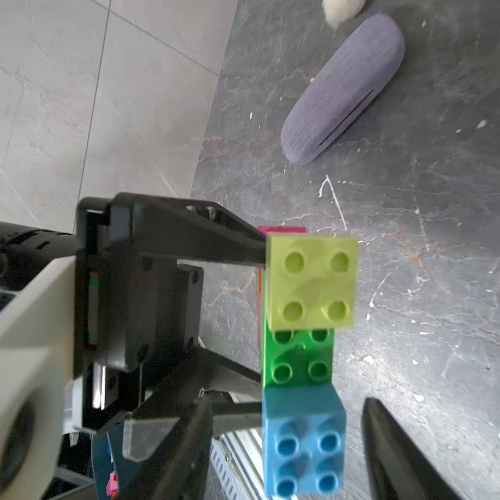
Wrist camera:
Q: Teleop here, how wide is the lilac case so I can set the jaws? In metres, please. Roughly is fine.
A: 0.06
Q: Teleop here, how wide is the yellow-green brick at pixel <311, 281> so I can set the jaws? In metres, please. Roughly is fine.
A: 0.03
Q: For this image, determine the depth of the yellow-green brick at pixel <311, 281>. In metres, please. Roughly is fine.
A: 0.10
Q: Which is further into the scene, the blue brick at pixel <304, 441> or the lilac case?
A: lilac case
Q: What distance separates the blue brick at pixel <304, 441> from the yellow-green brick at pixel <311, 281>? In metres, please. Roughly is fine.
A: 0.06
